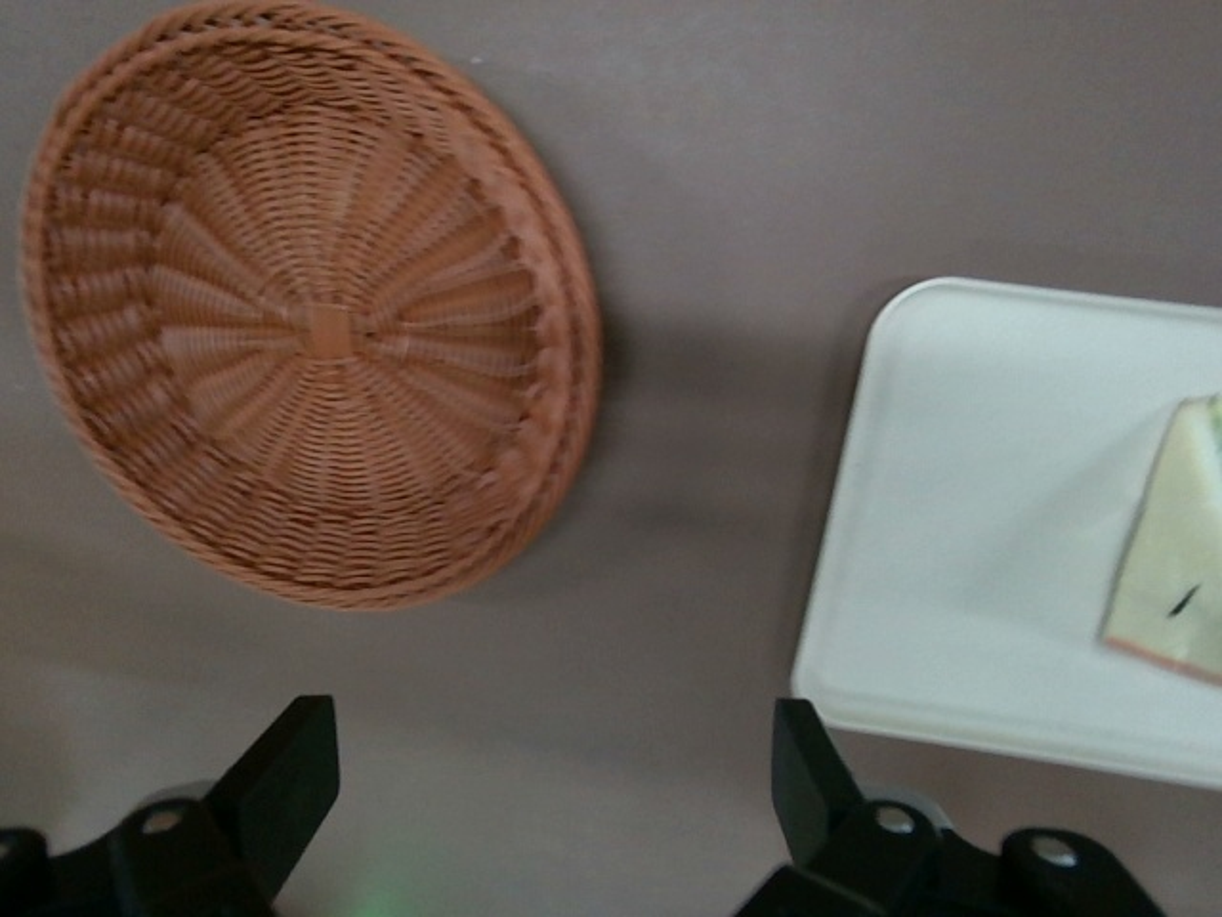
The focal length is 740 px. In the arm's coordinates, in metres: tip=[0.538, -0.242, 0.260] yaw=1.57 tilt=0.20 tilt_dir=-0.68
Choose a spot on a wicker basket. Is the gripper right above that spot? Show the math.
Wicker basket: pixel (306, 306)
Going straight down, the gripper lands at: (649, 416)
Gap right in the picture ≈ -0.182 m
Gap up in the picture ≈ 0.061 m
Picture right, in the arm's axes = (cos(yaw), sin(yaw)) = (cos(1.57), sin(1.57)) = (0.001, 1.000)
Picture up, in the arm's axes = (-sin(yaw), cos(yaw)) = (-1.000, 0.001)
Move = gap right · picture right + gap up · picture up = -0.182 · (0.001, 1.000) + 0.061 · (-1.000, 0.001) = (-0.061, -0.182) m
Goal = tip + move = (0.538, -0.242) + (-0.061, -0.182) = (0.477, -0.424) m
Length of the move = √((-0.061)² + (-0.182)²) = 0.192 m
Lined up (within 0.02 m)? 0.192 ≥ 0.02, so no
